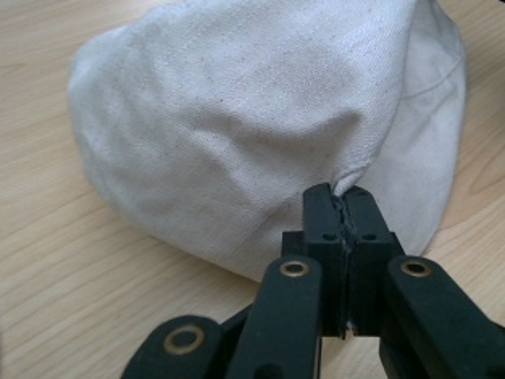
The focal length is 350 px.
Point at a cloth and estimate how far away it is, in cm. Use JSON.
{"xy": [244, 100], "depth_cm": 10.8}
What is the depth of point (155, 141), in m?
0.128
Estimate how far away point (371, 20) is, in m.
0.103
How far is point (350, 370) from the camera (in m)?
0.136
